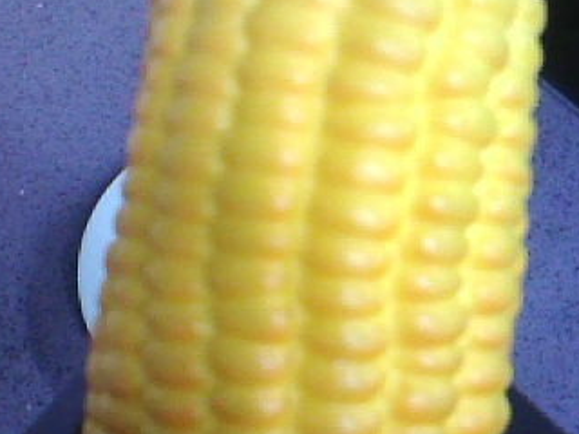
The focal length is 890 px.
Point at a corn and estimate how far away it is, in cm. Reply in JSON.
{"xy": [295, 411], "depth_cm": 8.2}
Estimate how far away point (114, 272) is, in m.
0.09
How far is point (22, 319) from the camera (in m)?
0.50
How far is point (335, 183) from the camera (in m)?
0.08
